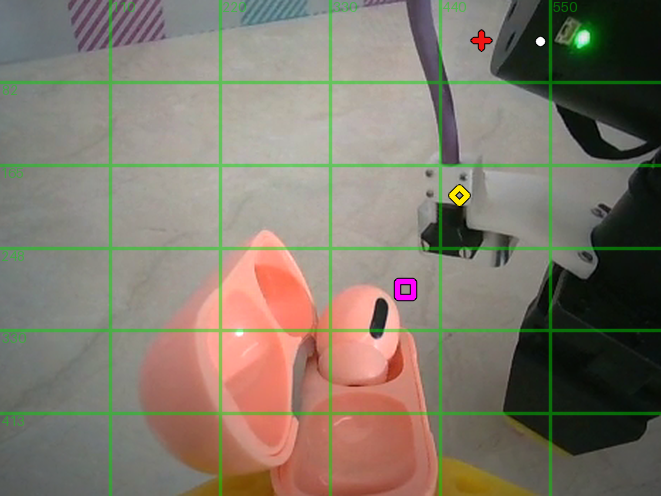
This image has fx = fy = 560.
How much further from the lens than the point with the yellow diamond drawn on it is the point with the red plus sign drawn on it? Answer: Roughly 0.431 m.
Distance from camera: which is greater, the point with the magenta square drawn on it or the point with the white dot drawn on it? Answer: The point with the magenta square drawn on it.
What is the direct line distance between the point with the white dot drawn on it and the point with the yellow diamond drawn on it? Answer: Roughly 0.081 m.
